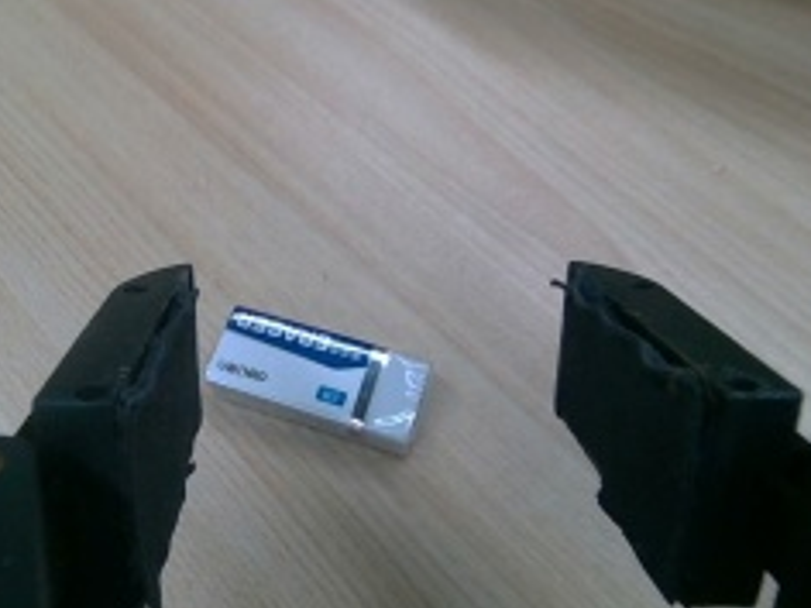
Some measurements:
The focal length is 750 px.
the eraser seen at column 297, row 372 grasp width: 1.8 centimeters.
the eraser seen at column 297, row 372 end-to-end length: 4.3 centimeters.
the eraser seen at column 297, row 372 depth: 15.2 centimeters.
